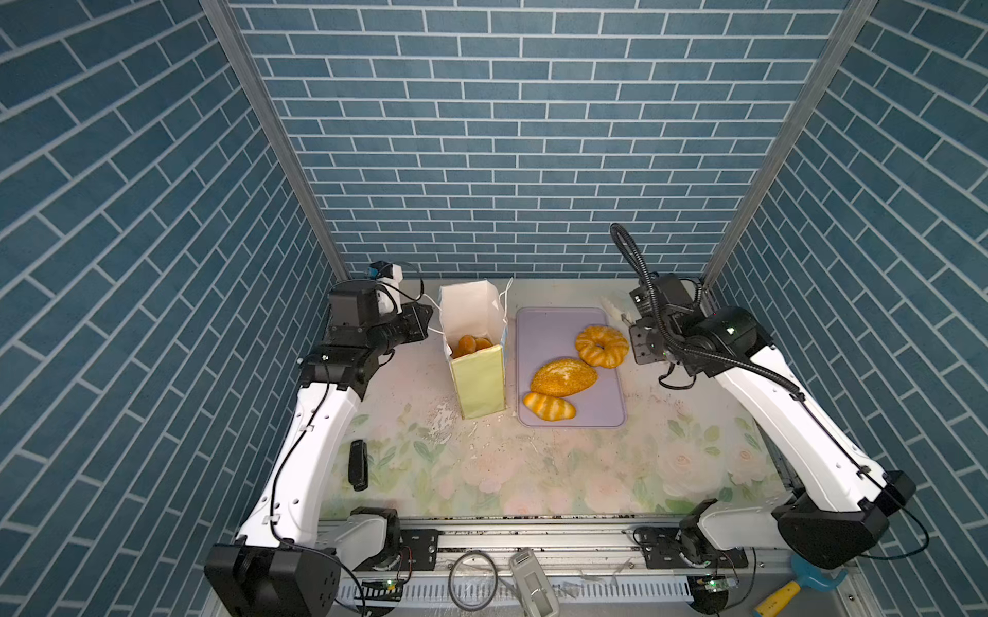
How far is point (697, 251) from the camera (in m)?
1.204
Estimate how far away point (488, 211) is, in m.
1.088
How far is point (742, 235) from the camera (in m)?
1.113
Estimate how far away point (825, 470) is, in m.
0.403
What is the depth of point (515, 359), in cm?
103.8
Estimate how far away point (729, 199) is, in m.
1.059
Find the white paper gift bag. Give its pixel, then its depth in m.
(469, 308), 0.886 m
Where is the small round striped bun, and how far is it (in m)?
(471, 343), 0.982 m
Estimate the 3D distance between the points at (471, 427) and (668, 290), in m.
0.603
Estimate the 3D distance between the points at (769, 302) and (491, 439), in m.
0.794
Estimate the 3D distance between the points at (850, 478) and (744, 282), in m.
0.814
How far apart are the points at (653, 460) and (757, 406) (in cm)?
48.7
